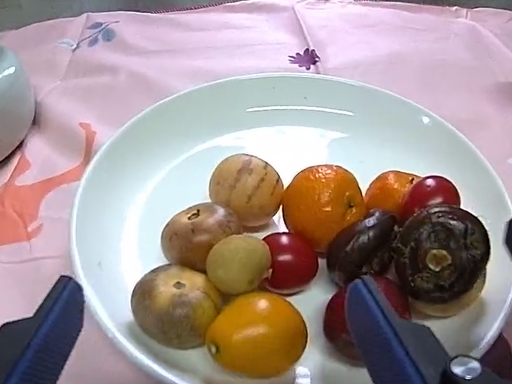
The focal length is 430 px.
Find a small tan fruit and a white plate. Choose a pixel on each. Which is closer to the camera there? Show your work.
Small tan fruit: pixel (237, 263), depth ~ 18.0 cm
White plate: pixel (137, 157), depth ~ 27.4 cm
Depths: 18.0 < 27.4
Answer: small tan fruit
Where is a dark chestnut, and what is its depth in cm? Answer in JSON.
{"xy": [442, 253], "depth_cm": 15.5}
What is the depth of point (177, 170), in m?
0.28
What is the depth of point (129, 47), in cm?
42.3
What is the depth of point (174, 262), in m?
0.21
